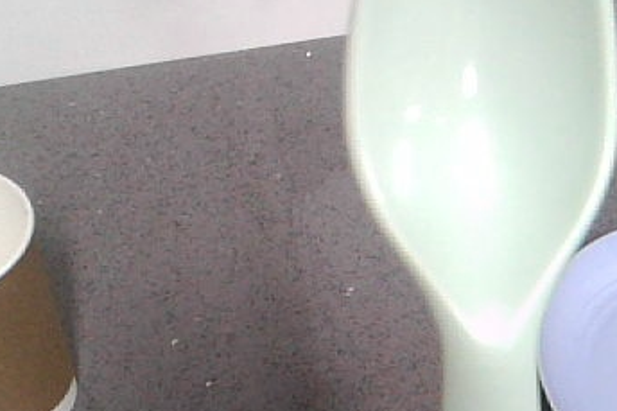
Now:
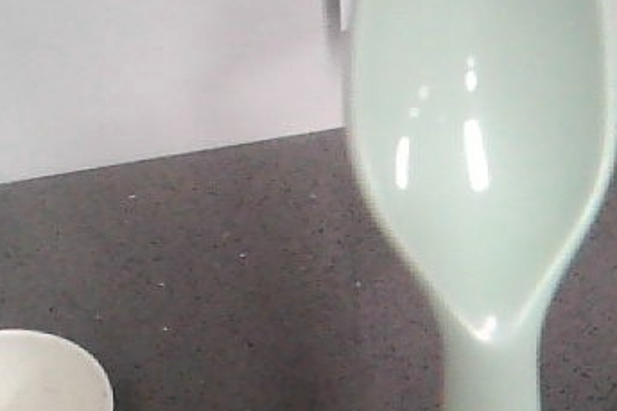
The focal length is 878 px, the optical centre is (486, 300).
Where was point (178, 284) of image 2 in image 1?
[112, 176]
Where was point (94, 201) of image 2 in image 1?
[37, 108]
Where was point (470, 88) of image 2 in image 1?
moved
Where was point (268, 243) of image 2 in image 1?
[196, 142]
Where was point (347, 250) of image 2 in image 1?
[269, 148]
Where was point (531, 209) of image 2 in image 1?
moved
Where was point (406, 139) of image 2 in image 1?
moved
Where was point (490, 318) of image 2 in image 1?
moved
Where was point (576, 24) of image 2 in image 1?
moved
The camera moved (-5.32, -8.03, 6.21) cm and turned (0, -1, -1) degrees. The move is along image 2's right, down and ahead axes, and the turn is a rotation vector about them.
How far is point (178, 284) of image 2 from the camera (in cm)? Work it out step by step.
In image 1: (112, 176)
Lens distortion: small
Without the rotation = (112, 176) rotated by (0, 1, 1) degrees = (132, 171)
Parallax in y = 171 − 284 = -113 px
Pixels from centre = 171 − 300 = -129 px
Depth = (focal length × move down − pixels from centre × move ahead) / parallax = (878 × (-8.03) − (-129) × 6.21) / (-113) = (-7050.34 − (-801.09)) / (-113) = -6249.25 / (-113) = 55.3 cm
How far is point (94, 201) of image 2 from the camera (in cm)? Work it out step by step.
In image 1: (37, 108)
Lens distortion: small
Without the rotation = (37, 108) rotated by (0, 1, 1) degrees = (60, 102)
Parallax in y = 102 − 201 = -99 px
Pixels from centre = 102 − 300 = -198 px
Depth = (focal length × move down − pixels from centre × move ahead) / parallax = (878 × (-8.03) − (-198) × 6.21) / (-99) = (-7050.34 − (-1229.58)) / (-99) = -5820.76 / (-99) = 58.8 cm
